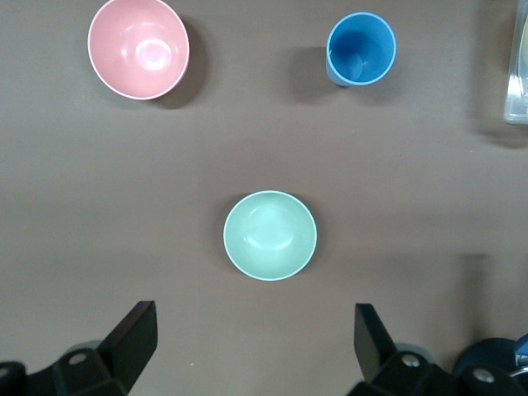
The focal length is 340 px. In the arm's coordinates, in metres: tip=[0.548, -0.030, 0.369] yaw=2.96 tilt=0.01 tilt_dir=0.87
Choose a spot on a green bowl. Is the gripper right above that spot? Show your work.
Green bowl: at (270, 235)
Spot straight below the gripper: (272, 197)
Offset right in the image ≈ -0.005 m
Offset up in the image ≈ -0.062 m
Image right, in the arm's axes = (cos(yaw), sin(yaw)) = (cos(2.96), sin(2.96)) = (-0.984, 0.181)
Image up, in the arm's axes = (-sin(yaw), cos(yaw)) = (-0.181, -0.984)
Move = offset right × image right + offset up × image up = -0.005 × (-0.984, 0.181) + (-0.062) × (-0.181, -0.984) = (0.016, 0.060) m
Target = tip + move = (0.548, -0.030) + (0.016, 0.060) = (0.564, 0.030) m
Length of the move = √(0.016² + 0.060²) = 0.062 m
Lined up (within 0.02 m)? 0.062 ≥ 0.02, so no
